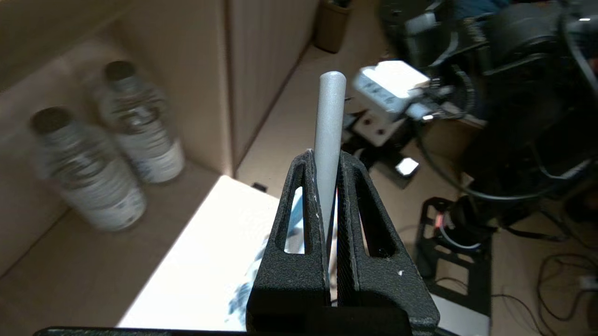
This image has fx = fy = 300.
- Compare the depth of the spot at pixel 205,202 and the spot at pixel 103,101. Which is farther?
- The spot at pixel 205,202.
- How far back from the lens is the spot at pixel 130,91, in cm?
- 31.8 cm.
- In this picture, how far from the camera is the spot at pixel 362,52, in cm?
- 202.4 cm.
- What's the range from the camera to the spot at pixel 19,190, in cm?
- 32.8 cm.
